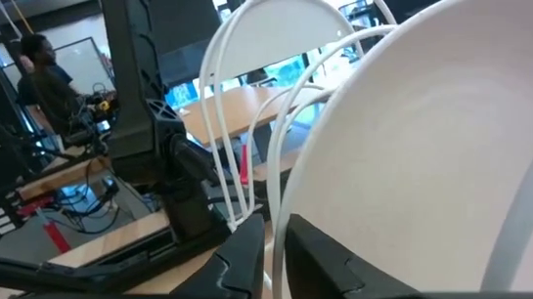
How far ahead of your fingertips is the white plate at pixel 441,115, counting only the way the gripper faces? 5.6 centimetres.
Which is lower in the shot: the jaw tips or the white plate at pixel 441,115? The jaw tips.
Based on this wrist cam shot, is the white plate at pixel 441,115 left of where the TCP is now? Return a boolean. false
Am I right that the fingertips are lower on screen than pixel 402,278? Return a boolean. False.
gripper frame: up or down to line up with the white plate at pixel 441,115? Up.
